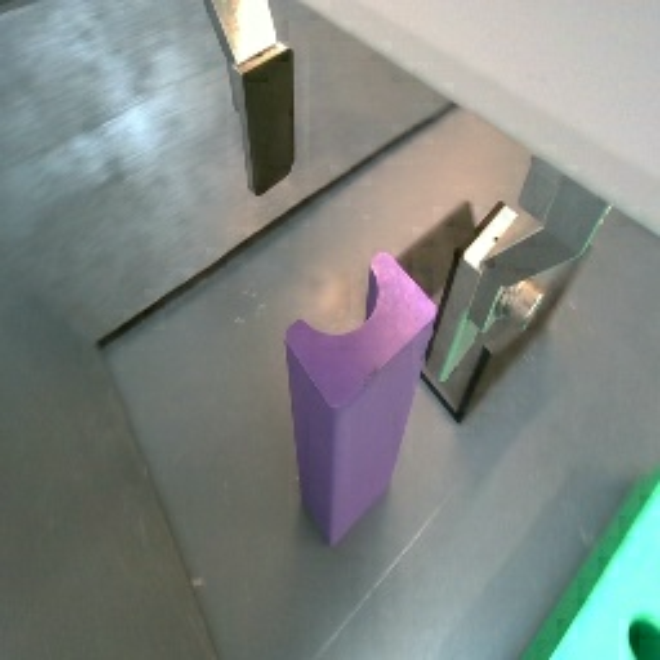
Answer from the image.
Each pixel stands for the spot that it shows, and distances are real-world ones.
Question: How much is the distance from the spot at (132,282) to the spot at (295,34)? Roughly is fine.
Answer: The spot at (132,282) and the spot at (295,34) sit about 24 cm from each other.

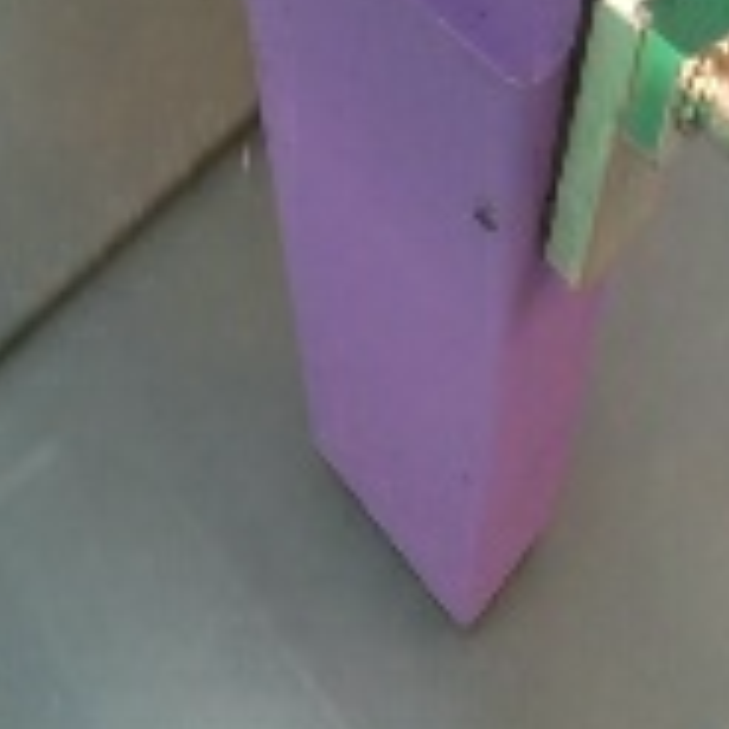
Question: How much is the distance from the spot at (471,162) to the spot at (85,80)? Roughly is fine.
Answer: The spot at (471,162) and the spot at (85,80) sit about 18 cm from each other.

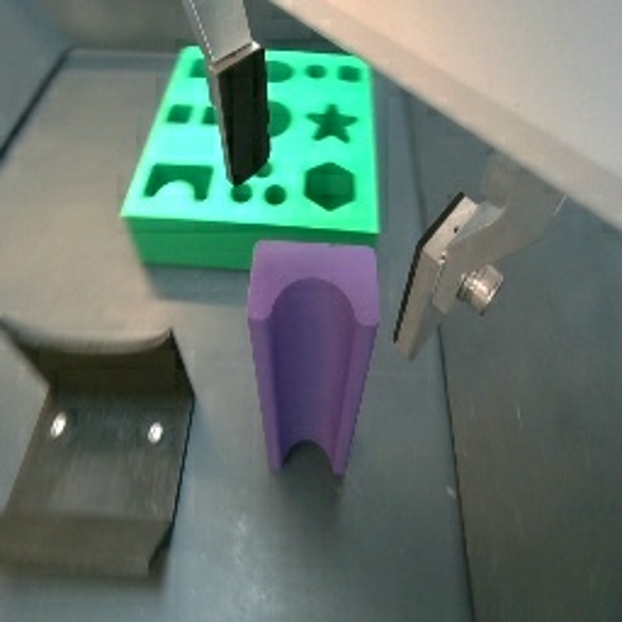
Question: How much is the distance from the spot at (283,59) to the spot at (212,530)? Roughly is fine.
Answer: The spot at (283,59) and the spot at (212,530) sit about 40 cm from each other.

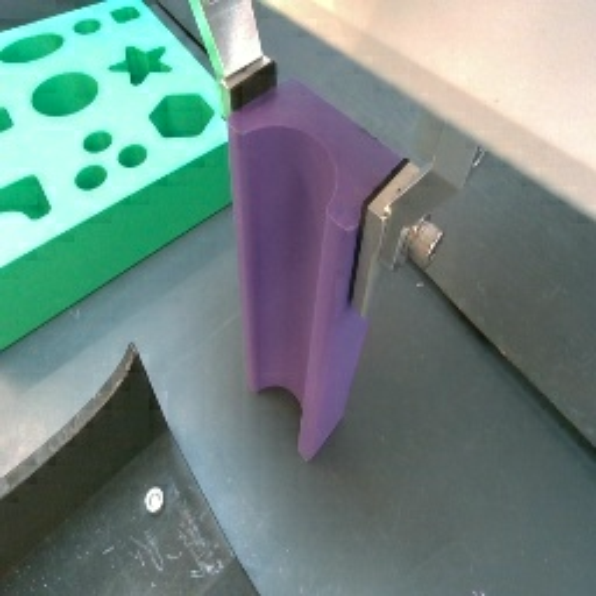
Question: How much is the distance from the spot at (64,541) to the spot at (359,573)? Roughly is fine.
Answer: The spot at (64,541) and the spot at (359,573) sit about 16 cm from each other.

